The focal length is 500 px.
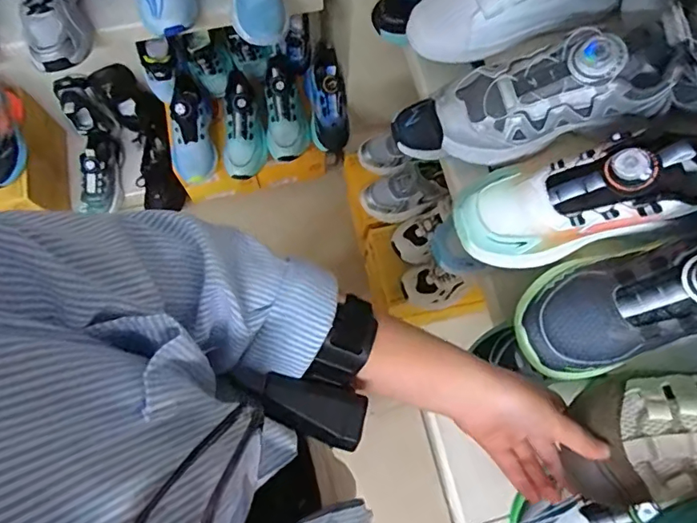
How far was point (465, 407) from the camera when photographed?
37.8 centimetres

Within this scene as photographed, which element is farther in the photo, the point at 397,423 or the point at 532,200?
the point at 397,423

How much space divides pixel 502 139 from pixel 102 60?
1.100 metres

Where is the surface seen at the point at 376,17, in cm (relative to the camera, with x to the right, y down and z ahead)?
(4.9, -43.0, 83.8)

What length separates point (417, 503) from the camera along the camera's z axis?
130.1cm

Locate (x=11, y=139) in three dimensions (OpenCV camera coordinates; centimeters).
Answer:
(-78.4, -28.8, 114.3)

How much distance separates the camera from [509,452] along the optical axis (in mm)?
420

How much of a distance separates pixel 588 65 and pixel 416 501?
1.170 metres

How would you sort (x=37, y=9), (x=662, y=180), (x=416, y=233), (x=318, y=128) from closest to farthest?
(x=662, y=180), (x=37, y=9), (x=416, y=233), (x=318, y=128)

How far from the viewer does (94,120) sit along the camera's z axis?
50.98 inches

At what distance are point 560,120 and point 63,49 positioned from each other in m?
0.782

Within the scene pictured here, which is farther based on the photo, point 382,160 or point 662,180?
point 382,160

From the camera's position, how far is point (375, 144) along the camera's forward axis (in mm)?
1168

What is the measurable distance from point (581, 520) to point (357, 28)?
98.0 cm

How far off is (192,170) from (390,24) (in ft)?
1.954

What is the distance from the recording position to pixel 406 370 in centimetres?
36.9

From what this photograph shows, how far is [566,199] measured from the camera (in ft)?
1.371

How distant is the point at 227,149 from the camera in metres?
1.148

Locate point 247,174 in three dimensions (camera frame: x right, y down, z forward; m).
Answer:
(-0.240, -0.211, 1.173)

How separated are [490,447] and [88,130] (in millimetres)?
1284

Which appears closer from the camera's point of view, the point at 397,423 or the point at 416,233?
the point at 416,233

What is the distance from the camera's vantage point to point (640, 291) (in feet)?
1.320

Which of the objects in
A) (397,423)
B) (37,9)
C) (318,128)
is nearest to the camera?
(37,9)
